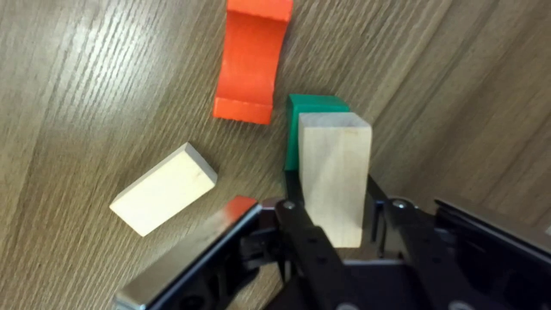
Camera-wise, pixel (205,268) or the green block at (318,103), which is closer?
Pixel (205,268) is nearer.
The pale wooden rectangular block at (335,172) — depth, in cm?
It's 14.9 cm away.
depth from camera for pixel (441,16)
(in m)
Approximately 0.176 m.
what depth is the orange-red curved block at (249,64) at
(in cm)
16.7 cm, roughly.
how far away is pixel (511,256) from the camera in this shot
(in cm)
That's 10.0 cm.
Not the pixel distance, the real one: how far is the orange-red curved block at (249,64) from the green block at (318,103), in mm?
approx 42 mm
